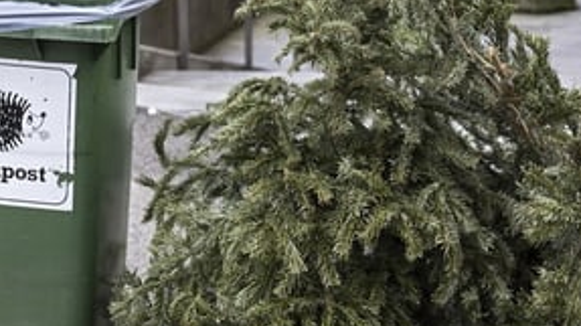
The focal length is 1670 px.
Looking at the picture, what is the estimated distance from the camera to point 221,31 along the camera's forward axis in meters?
15.1

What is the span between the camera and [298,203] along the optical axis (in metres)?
3.95

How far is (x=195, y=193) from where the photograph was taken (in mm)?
4275

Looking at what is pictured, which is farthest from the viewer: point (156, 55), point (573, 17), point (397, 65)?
point (573, 17)

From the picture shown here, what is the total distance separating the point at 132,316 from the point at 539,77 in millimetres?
1185

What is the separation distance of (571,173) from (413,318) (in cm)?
52

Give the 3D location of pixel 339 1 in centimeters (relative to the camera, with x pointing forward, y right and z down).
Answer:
(396, 11, -38)

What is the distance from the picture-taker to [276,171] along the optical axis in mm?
4008

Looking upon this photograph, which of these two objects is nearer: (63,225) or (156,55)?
(63,225)

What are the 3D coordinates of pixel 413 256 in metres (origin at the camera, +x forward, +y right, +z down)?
(3.86, 0.28, 0.21)

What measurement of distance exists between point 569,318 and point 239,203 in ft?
2.74

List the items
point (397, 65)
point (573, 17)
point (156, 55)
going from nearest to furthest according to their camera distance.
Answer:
point (397, 65)
point (156, 55)
point (573, 17)

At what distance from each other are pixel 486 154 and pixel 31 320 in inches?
48.7

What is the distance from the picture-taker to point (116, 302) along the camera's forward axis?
14.0 ft

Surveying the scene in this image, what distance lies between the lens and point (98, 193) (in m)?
4.26

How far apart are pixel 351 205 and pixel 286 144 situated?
23 centimetres

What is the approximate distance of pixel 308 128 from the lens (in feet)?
13.3

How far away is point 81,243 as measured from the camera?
4243 millimetres

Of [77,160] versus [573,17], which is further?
[573,17]

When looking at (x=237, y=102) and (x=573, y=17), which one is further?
(x=573, y=17)

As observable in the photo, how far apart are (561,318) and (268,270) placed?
73 centimetres

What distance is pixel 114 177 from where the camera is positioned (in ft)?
14.3

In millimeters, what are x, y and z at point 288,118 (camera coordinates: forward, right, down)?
(4026, -5, -107)
